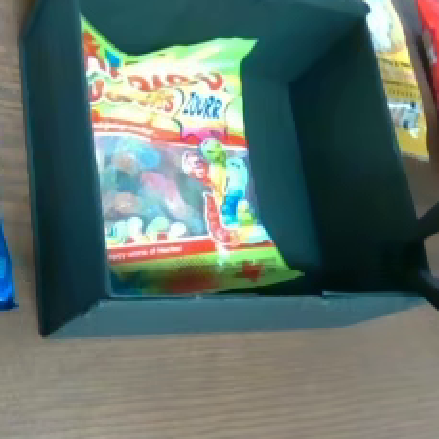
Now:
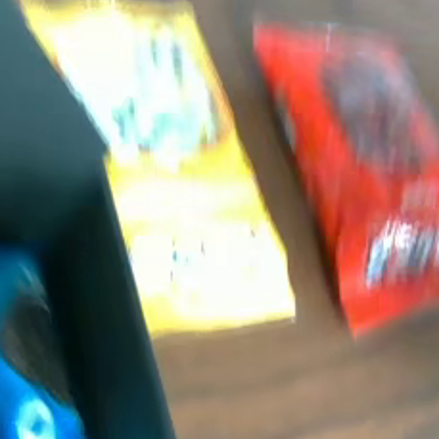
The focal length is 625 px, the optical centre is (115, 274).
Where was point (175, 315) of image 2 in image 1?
hidden
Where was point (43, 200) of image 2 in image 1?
[324, 35]
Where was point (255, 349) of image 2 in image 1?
hidden
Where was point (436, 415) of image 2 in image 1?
out of view
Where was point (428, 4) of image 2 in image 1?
out of view
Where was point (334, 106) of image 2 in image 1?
out of view
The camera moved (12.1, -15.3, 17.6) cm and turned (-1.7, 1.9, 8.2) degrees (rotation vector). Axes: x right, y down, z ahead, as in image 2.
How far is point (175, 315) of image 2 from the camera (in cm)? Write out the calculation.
Match in image 1: hidden, so can't triangulate
Estimated depth ≈ 27.0 cm
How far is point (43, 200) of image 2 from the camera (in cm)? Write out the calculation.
Match in image 1: (324, 35)
Lens distortion: small
Corrected for the turn = (324, 35) rotated by (1.7, -1.9, -8.2) degrees = (266, -10)
Disparity in x = 266 - 43 = 223 px
Pixels from centre = 266 - 115 = 151 px
Depth = (focal length · move right - pixels from centre · move ahead) / disparity = (625 · 12.1 - 151 · 17.6) / 223 = (7562.5 - 2657.6) / 223 = 4904.9 / 223 = 22.0 cm
